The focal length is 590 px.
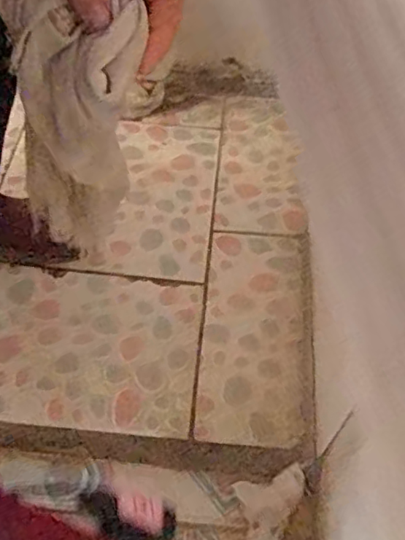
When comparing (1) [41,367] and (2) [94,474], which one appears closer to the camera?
(2) [94,474]

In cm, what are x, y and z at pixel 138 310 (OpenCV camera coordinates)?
(-7.8, 5.0, 71.3)

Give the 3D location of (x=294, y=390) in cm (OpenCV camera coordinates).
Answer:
(10.2, 13.5, 64.6)

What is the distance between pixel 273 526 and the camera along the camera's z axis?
552 mm

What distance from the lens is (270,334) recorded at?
2.268 ft

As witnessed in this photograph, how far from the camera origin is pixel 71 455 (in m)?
0.599

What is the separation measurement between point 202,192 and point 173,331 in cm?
23.4

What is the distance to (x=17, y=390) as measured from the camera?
0.645m

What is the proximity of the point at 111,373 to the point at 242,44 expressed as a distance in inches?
22.94

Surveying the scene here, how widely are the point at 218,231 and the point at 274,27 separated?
350 millimetres

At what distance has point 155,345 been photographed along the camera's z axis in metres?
0.684

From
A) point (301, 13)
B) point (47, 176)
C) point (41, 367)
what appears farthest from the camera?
point (301, 13)

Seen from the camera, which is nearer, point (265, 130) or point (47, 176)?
point (47, 176)

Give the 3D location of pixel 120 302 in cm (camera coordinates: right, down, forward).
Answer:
(-10.0, 4.0, 72.1)

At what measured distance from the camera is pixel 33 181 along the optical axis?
0.410 meters

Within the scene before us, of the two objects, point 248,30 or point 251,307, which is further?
point 248,30

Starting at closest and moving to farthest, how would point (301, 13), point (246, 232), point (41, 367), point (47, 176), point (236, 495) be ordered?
point (47, 176)
point (236, 495)
point (41, 367)
point (246, 232)
point (301, 13)

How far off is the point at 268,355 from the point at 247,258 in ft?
0.492

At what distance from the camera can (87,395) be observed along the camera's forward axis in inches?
25.31

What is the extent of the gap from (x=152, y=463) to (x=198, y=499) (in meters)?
0.060

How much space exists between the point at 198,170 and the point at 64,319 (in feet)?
1.013

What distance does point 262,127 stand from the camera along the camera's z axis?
922 millimetres

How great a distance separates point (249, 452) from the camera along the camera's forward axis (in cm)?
60.4
